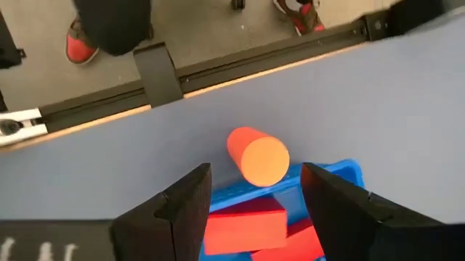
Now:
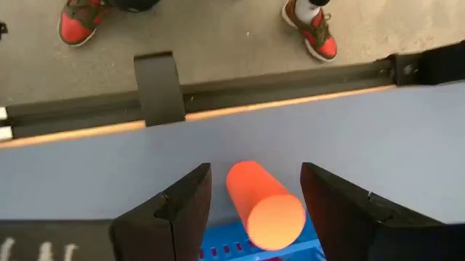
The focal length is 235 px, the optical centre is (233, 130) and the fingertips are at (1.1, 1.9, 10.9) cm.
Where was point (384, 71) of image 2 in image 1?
[357, 31]
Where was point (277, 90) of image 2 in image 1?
[262, 61]
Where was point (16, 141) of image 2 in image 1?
[50, 134]
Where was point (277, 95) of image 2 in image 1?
[263, 65]
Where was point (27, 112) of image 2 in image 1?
[55, 110]
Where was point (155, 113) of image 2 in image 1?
[157, 96]
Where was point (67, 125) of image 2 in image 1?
[88, 117]
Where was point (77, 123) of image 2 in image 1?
[96, 114]
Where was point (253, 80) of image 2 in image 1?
[239, 56]
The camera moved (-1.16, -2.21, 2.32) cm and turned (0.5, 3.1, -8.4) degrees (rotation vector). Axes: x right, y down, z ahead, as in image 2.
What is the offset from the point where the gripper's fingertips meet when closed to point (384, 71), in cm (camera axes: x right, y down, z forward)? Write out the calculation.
Match in image 1: (357, 31)
Lens distortion: small
Without the rotation = (357, 31) rotated by (-0.5, -3.1, 8.4) degrees = (353, 54)
Shift in x = 353 - 384 = -31 px
Pixels from centre = 353 - 233 = 120 px
Depth = (focal length * move right - pixels from centre * move ahead) / shift = (235 * (-1.16) - 120 * 2.32) / (-31) = (-272.6 - 278.4) / (-31) = -551 / (-31) = 17.8 cm
Right of the camera: about 11.6 cm
Down from the camera: about -4.6 cm
From the fingertips = (right, down, depth) - fingertips = (11.6, -4.6, 17.8) - (1.1, 1.9, 10.9) = (10.5, -6.5, 6.9) cm
Between the fingers? no
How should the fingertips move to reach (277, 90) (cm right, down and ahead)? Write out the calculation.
Match in image 1: (262, 61)
Lens distortion: small
Without the rotation = (262, 61) rotated by (-0.5, -3.1, 8.4) degrees = (259, 68)
Shift in y = 68 - 90 = -22 px
Pixels from centre = 68 - 130 = -62 px
Depth = (focal length * move down - pixels from centre * move ahead) / shift = (235 * (-2.21) - (-62) * 2.32) / (-22) = (-519.35 - (-143.84)) / (-22) = -375.51 / (-22) = 17.1 cm
Right of the camera = (x - centre x) * depth / focal length = (277 - 233) * 17.1 / 235 = 3.2 cm
Down from the camera = (y - centre y) * depth / focal length = (90 - 130) * 17.1 / 235 = -2.9 cm
From the fingertips = (right, down, depth) - fingertips = (3.2, -2.9, 17.1) - (1.1, 1.9, 10.9) = (2.1, -4.8, 6.2) cm
Between the fingers? no
